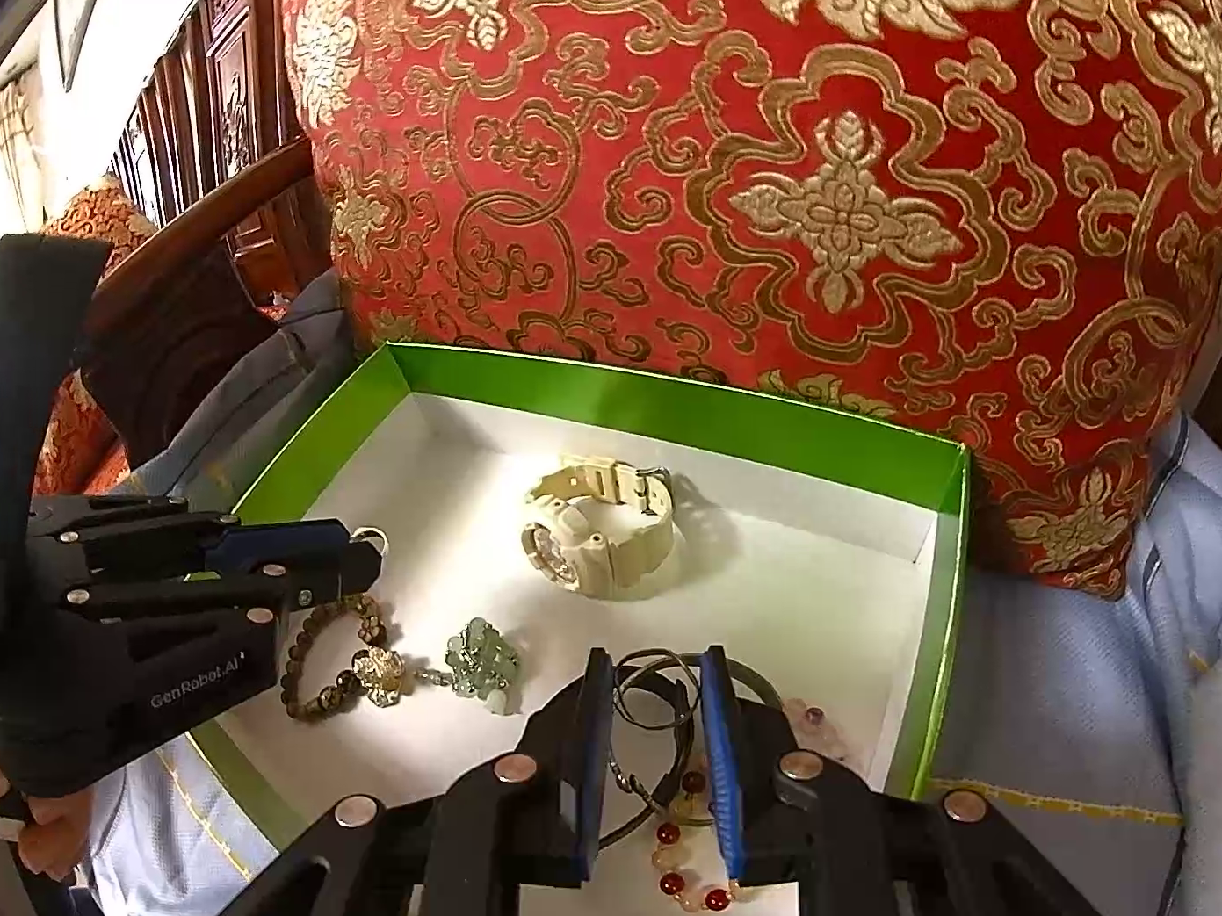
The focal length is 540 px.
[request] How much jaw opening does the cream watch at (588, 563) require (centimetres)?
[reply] 5.8 cm
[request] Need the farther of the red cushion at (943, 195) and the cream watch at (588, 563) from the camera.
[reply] the cream watch
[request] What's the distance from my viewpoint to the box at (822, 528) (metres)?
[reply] 0.218 m
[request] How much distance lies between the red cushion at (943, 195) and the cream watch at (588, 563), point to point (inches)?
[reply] 6.6 in
